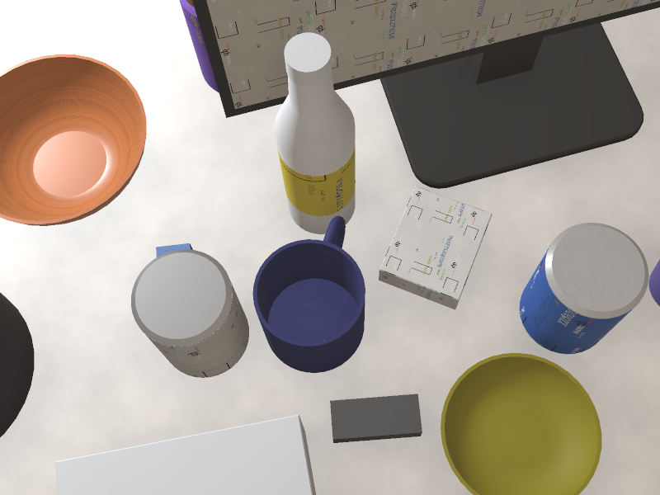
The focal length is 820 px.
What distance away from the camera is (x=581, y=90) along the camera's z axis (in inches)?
29.99

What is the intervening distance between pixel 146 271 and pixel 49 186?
20.4cm

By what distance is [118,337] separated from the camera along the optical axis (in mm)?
698

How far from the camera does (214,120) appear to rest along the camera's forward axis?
2.538ft

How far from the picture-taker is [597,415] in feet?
2.079

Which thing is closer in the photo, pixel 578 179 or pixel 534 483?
pixel 534 483

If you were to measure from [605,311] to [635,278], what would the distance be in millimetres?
34

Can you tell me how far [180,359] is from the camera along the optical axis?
62.2 cm

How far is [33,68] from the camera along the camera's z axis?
0.743 metres

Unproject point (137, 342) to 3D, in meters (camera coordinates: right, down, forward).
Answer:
(-0.163, 0.081, 0.696)

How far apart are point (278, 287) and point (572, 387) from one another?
250 mm

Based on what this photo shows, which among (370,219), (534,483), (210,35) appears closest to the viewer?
(210,35)

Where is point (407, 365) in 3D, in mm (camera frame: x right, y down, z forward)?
(65, 97, 682)

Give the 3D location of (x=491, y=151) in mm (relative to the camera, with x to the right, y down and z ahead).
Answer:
(145, -87, 741)

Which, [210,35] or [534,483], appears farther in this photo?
[534,483]

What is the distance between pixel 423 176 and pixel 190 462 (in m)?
0.320

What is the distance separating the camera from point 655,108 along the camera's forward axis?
2.505 feet

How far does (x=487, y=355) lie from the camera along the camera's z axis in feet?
2.240

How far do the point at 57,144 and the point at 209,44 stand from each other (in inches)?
9.63

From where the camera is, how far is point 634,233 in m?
0.719

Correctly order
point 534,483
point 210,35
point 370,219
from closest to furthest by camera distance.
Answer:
point 210,35 → point 534,483 → point 370,219

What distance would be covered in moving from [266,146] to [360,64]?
0.450 ft

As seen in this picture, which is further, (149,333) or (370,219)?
(370,219)
